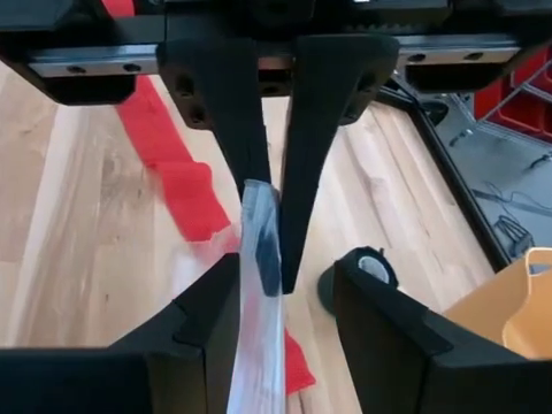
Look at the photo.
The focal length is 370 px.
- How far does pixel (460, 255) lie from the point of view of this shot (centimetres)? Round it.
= 49
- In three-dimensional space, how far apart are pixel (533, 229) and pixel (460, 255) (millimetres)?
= 2575
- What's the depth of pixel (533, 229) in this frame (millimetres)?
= 2588
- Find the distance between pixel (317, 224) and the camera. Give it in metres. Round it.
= 0.39
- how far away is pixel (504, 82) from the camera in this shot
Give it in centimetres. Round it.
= 266
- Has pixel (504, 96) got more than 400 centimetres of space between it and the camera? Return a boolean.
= False
